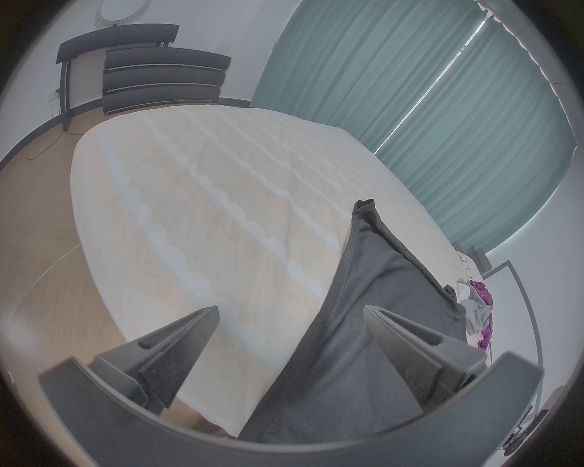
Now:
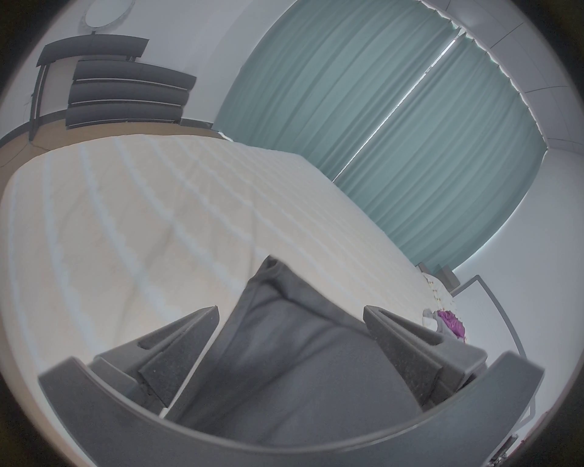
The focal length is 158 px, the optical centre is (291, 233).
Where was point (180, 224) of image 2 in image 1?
[296, 172]
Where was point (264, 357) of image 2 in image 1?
[373, 261]
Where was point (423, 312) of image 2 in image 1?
[458, 280]
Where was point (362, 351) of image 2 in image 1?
[421, 282]
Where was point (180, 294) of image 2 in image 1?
[316, 215]
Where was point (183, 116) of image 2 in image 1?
[221, 95]
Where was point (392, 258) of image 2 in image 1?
[432, 230]
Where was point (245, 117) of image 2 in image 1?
[282, 94]
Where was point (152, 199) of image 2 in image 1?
[268, 152]
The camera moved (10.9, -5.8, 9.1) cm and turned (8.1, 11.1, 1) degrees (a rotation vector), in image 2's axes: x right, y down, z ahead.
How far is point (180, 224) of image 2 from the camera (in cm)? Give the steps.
In image 1: (296, 172)
Lens distortion: too large to triangulate
Depth by eye: about 19.4 cm
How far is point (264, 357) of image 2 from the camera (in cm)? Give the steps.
In image 1: (373, 261)
Lens distortion: too large to triangulate
Depth by eye: about 13.9 cm
